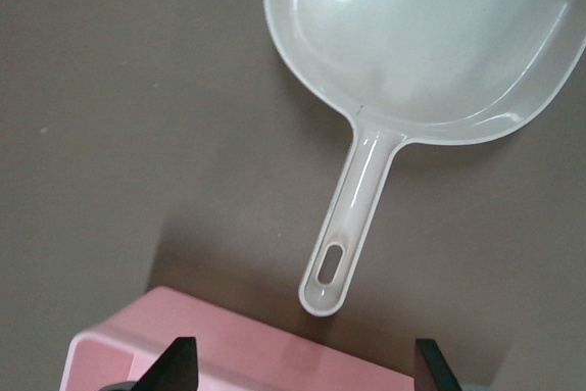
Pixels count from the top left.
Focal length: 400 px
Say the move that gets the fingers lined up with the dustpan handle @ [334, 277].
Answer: right by 1.3 cm, then up by 1.0 cm
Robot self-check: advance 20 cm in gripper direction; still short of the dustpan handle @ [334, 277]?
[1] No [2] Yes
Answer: 1
